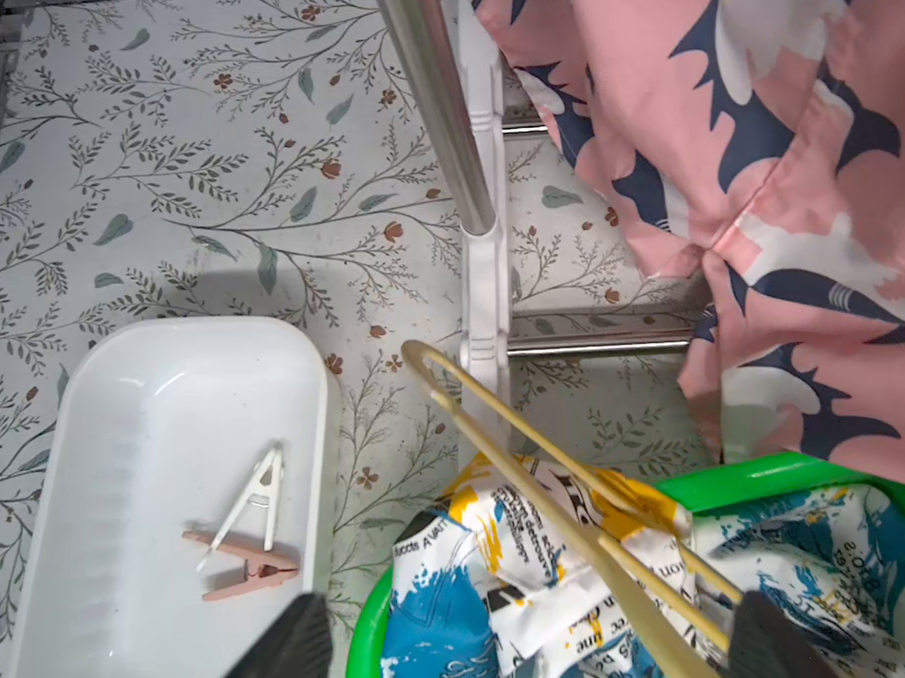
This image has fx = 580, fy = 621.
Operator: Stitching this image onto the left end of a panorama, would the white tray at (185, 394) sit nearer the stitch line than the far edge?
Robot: no
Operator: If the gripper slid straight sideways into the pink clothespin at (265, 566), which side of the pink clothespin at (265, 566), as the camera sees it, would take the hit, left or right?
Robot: right
